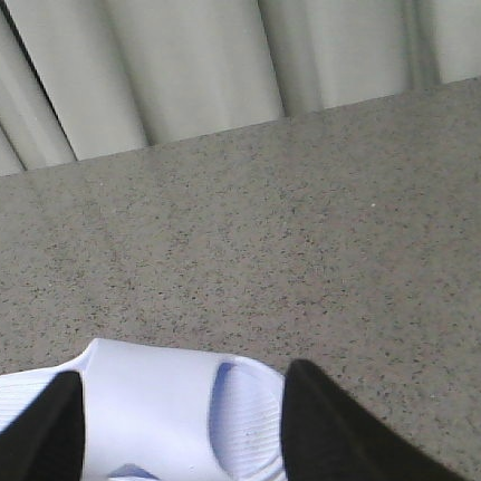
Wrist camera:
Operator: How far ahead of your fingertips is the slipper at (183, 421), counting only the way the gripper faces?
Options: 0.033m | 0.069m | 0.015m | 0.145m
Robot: 0.145m
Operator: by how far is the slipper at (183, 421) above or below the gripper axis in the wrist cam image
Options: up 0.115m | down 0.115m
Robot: down 0.115m
